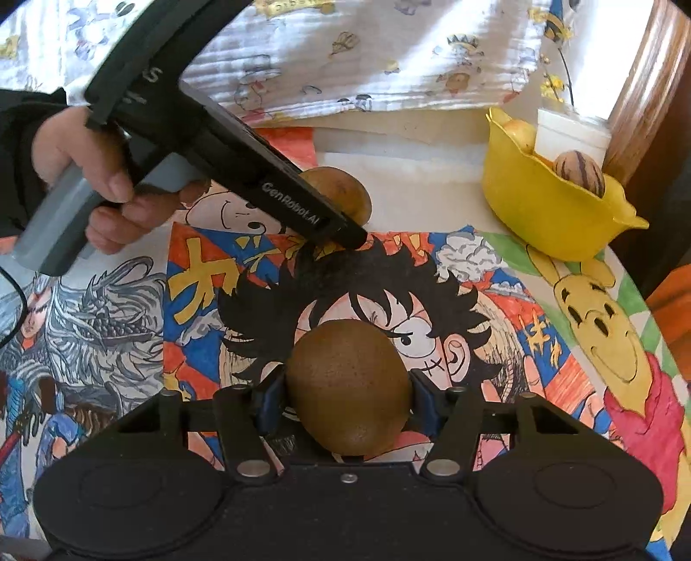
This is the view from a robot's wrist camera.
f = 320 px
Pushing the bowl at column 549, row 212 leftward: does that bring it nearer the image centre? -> yes
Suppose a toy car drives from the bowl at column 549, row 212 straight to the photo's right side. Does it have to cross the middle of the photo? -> no
